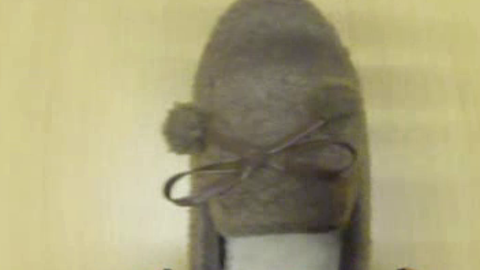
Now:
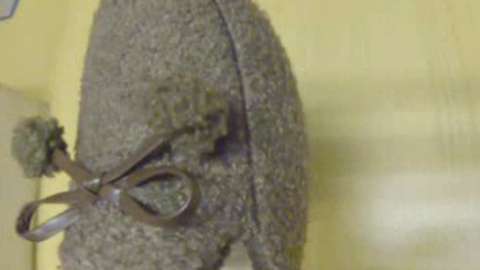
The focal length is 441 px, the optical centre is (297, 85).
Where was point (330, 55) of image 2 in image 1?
[177, 13]
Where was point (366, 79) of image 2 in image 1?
hidden
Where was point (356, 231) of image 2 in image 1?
hidden
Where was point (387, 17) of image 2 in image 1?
out of view
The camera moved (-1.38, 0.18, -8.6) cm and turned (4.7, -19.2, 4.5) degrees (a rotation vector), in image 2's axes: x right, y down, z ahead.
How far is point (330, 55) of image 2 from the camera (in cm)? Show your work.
Match in image 1: (177, 13)
Lens distortion: too large to triangulate
Depth by eye ~ 36.3 cm
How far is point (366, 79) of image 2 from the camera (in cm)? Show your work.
Match in image 1: hidden, so can't triangulate
Depth by eye ~ 34.5 cm
